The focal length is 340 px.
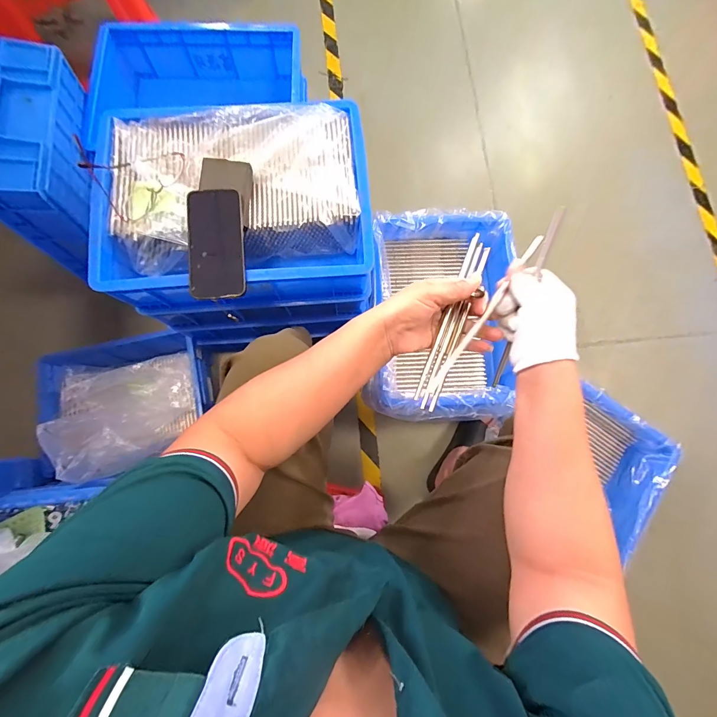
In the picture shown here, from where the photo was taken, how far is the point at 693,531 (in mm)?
884

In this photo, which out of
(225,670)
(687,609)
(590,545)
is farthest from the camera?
(687,609)

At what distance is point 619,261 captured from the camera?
3.051 feet

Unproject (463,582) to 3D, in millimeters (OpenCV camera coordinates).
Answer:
(125, 268, 407)

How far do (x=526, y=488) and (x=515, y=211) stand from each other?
936 mm

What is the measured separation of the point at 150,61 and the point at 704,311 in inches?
57.68

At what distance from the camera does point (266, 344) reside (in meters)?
0.447

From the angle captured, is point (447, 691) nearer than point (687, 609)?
Yes

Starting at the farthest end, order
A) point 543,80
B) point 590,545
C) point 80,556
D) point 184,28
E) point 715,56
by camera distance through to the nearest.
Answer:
point 715,56, point 543,80, point 184,28, point 590,545, point 80,556

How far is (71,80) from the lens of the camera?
0.639 m

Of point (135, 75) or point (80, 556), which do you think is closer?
point (80, 556)

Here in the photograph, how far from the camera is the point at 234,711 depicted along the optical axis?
14.2 cm

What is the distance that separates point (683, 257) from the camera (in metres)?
0.909

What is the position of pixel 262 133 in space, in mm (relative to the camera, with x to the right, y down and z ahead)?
(-155, -364, 552)

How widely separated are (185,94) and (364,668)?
3.591 ft

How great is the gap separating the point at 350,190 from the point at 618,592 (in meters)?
0.573

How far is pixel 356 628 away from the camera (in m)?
0.208

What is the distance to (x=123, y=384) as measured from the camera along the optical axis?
73.3 cm

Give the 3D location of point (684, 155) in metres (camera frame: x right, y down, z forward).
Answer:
(0.960, -0.597, 1.002)

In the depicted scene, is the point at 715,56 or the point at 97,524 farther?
the point at 715,56

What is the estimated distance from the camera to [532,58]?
3.618 ft

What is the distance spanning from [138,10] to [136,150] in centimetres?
61.7

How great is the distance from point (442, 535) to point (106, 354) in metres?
0.775
